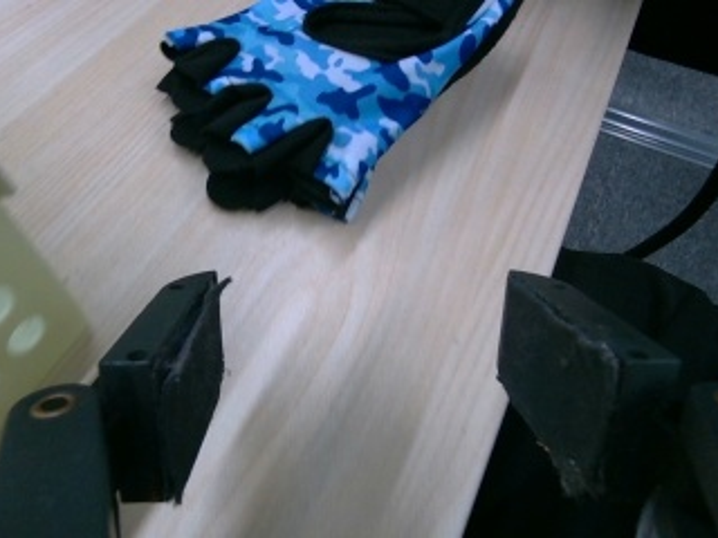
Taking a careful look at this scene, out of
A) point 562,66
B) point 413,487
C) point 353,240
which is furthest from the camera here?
point 562,66

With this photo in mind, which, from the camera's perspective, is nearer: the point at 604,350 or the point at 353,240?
the point at 604,350

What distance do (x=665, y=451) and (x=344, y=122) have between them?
11.6 cm

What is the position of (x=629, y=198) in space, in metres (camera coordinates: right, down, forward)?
(0.592, -0.156, 1.112)

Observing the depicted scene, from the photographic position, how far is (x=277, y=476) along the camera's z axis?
119mm

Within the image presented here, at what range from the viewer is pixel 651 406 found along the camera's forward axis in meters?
0.067

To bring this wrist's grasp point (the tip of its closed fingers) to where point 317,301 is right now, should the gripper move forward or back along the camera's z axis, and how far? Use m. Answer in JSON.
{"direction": "forward", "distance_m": 0.030}

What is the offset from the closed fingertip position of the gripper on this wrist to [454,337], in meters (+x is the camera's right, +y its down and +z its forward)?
(0.026, 0.012, 0.029)

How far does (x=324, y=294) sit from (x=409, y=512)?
0.204ft

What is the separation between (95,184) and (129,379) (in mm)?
118

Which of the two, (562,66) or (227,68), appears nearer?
(227,68)

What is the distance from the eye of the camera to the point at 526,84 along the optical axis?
0.202 metres

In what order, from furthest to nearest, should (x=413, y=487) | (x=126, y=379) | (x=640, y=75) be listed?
(x=640, y=75) > (x=413, y=487) > (x=126, y=379)

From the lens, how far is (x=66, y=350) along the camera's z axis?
12.4 centimetres

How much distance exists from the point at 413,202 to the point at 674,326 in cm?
18.0

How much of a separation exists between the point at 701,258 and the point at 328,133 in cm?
114.4

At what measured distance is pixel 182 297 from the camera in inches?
3.21

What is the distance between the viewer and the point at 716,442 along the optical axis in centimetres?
5.7

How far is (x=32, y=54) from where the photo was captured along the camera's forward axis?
184mm

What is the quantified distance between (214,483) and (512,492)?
0.543ft

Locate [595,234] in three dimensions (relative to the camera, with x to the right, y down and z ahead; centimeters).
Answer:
(48.7, -7.2, 104.2)

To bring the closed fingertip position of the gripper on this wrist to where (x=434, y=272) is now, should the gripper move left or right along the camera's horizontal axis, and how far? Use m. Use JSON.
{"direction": "right", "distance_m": 0.022}

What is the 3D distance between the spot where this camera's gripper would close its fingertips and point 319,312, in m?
0.031

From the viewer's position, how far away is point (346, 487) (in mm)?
119

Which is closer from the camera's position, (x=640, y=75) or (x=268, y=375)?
(x=268, y=375)

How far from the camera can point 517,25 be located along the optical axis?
0.221 metres

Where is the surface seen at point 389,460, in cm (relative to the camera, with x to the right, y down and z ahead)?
(0.7, 4.9, 12.4)
